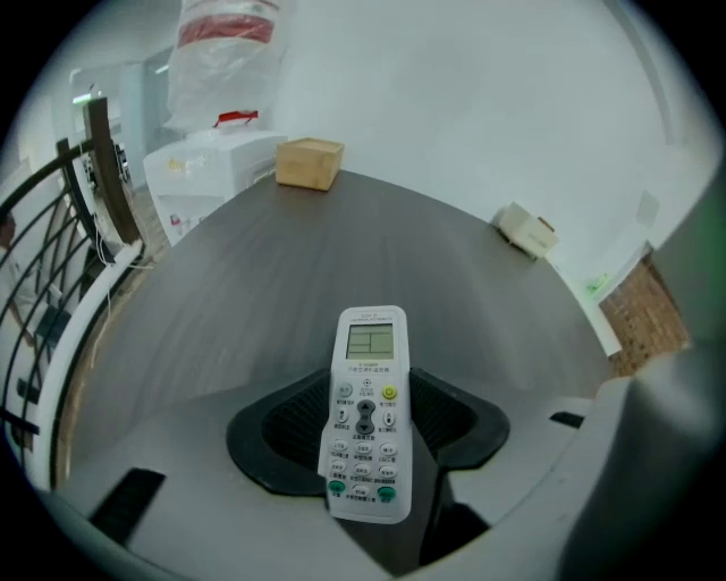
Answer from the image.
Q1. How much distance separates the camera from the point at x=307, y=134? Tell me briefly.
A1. Depth: 39.3 centimetres.

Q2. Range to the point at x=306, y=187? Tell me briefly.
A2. Roughly 32.5 centimetres.

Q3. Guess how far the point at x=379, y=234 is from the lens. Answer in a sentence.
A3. I'd estimate 26.6 centimetres.

